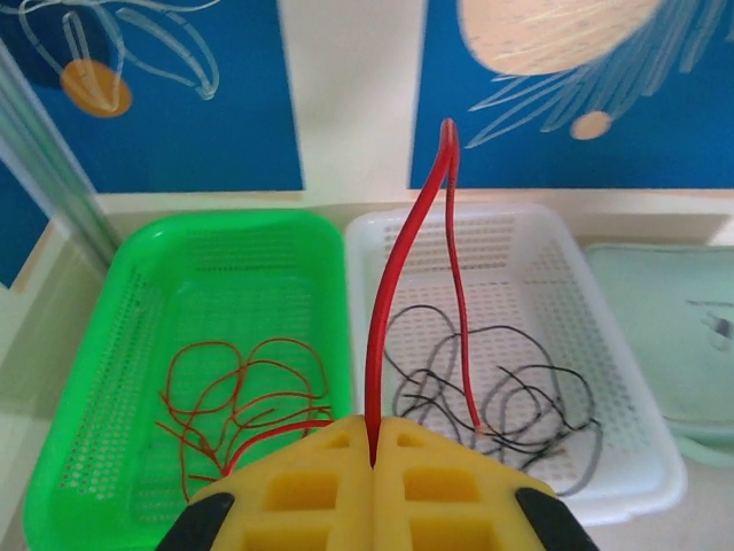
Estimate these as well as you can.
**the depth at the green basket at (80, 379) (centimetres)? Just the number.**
42

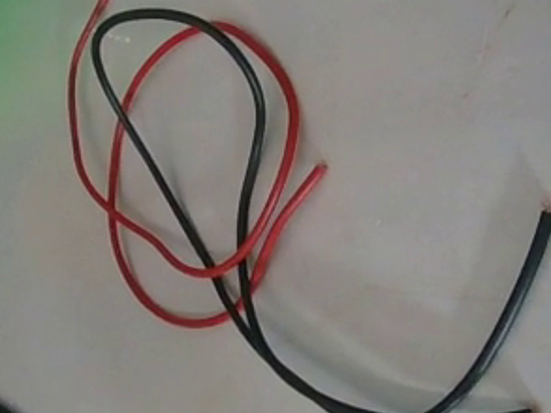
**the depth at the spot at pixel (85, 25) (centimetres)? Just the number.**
33

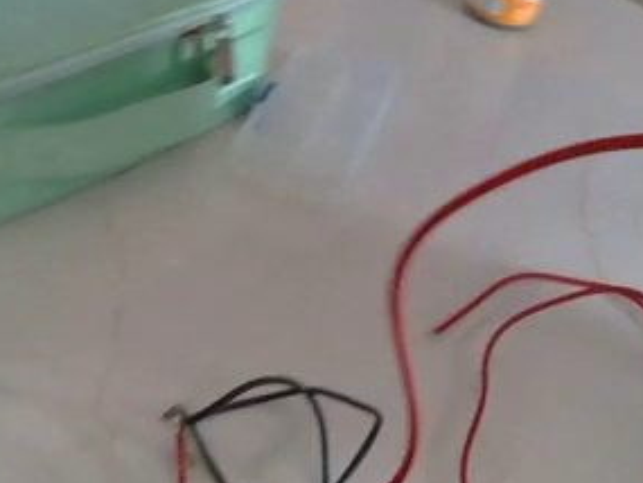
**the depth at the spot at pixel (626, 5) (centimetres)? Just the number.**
70

